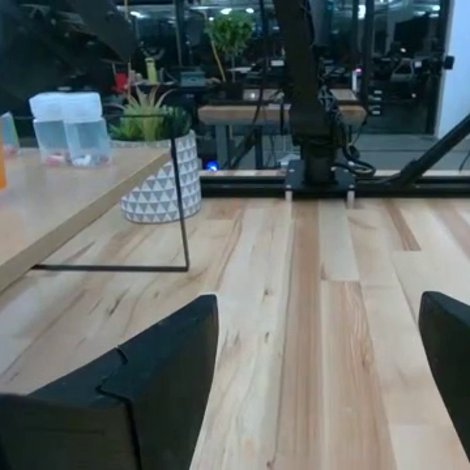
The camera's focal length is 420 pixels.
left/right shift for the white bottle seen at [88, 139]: left by 18 centimetres
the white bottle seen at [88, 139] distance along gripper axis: 28 centimetres
